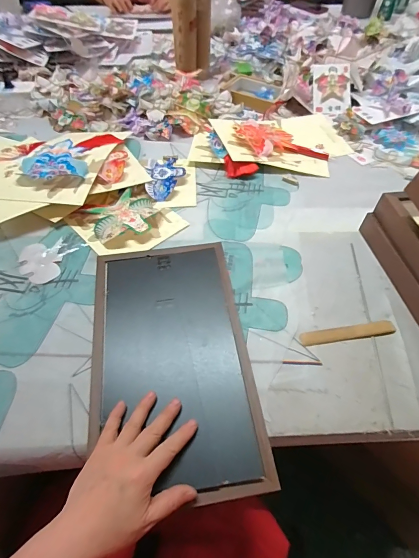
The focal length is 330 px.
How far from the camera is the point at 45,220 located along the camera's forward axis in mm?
615

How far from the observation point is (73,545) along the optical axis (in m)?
0.280

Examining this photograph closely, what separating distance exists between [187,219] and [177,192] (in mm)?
78

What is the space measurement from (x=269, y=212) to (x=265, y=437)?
43.5 cm

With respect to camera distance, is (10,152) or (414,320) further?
(10,152)

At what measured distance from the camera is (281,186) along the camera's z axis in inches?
28.36

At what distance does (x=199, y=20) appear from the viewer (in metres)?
0.912

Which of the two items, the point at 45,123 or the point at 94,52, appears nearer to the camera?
the point at 45,123

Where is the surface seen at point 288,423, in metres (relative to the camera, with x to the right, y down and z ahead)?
(0.100, 0.185, 0.415)

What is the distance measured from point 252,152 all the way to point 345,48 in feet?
1.652

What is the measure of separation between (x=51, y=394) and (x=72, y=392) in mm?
27

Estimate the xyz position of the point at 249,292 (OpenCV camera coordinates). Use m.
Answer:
(0.065, 0.022, 0.538)

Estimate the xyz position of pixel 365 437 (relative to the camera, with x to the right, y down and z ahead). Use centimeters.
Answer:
(19.8, 20.2, 41.4)

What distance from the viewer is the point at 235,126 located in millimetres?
768

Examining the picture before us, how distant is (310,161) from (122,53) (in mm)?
851

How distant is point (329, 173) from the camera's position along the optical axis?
74.8 cm

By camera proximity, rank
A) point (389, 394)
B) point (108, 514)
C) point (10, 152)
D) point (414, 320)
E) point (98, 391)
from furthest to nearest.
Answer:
point (10, 152) > point (414, 320) > point (389, 394) > point (98, 391) > point (108, 514)

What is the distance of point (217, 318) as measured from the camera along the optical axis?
1.487ft

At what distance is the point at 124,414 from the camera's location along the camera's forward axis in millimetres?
380

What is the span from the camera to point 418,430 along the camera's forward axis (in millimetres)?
417

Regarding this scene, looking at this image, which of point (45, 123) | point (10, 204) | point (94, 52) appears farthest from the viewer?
point (94, 52)

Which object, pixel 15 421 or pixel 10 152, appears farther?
pixel 10 152

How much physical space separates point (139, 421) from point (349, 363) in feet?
0.992
